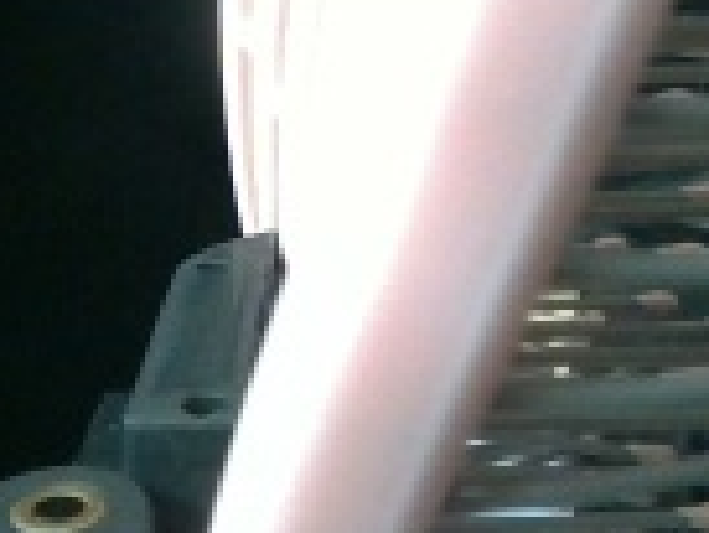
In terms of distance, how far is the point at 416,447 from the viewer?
0.054 metres

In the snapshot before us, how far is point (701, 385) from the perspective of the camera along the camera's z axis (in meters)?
0.066

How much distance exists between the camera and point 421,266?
0.050 meters

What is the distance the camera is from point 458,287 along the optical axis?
50mm

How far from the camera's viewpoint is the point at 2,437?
124.5 centimetres

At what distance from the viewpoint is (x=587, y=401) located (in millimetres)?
64

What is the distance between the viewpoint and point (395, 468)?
55 millimetres

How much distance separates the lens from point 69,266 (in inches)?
50.98
